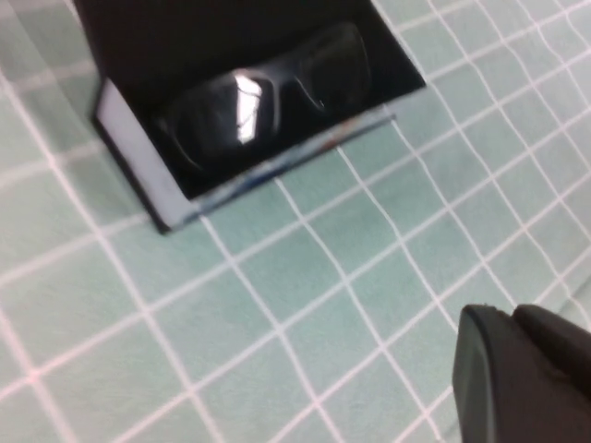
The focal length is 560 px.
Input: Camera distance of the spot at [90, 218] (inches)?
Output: 9.5 inches
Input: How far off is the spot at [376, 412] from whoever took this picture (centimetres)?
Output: 26.6 centimetres
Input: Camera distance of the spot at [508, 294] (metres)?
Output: 0.330 metres
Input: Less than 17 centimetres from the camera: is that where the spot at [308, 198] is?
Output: No
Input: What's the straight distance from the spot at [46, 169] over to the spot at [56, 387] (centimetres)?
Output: 9.1 centimetres
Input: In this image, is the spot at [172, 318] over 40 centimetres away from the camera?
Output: No
